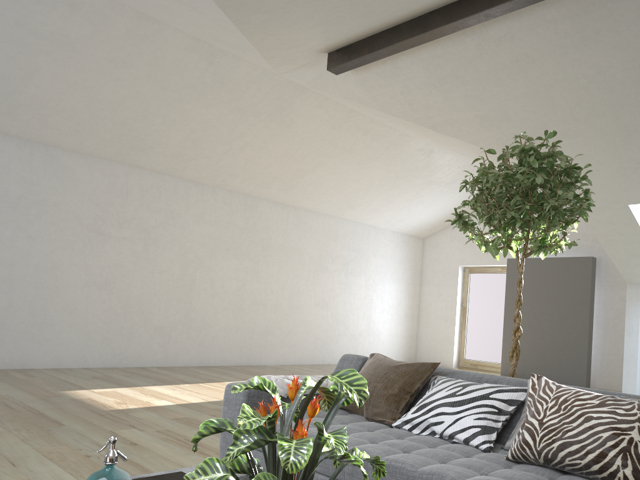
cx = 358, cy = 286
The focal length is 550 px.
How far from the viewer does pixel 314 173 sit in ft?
28.9

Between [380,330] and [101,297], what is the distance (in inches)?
223

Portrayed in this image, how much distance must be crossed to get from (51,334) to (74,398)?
2.34 m

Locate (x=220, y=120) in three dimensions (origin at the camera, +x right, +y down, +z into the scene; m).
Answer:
(-1.76, -2.12, 7.10)

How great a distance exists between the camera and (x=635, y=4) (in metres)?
4.28

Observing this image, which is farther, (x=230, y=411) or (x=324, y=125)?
(x=324, y=125)

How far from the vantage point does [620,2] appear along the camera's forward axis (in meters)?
4.31

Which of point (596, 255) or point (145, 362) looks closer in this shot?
point (145, 362)

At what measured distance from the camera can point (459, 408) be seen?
8.03 feet

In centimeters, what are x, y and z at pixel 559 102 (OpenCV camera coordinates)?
(198, -181, 547)

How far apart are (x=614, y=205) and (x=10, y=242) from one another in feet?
23.8

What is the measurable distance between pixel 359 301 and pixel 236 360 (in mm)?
2982

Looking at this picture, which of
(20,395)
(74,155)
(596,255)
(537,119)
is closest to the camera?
(20,395)

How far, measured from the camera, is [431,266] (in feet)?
40.1

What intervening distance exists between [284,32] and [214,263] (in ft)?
15.1

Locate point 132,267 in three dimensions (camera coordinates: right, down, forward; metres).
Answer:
(-3.12, -0.25, 7.68)

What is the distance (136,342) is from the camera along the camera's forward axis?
7.73m

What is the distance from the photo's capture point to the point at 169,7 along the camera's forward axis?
446cm

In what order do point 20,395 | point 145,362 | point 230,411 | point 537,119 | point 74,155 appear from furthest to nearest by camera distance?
point 145,362
point 74,155
point 537,119
point 20,395
point 230,411

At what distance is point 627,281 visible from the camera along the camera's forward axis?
8.33 meters

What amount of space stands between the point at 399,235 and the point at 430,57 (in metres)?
6.43

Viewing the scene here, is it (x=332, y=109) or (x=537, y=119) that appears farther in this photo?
(x=332, y=109)

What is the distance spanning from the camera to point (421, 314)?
12288 millimetres
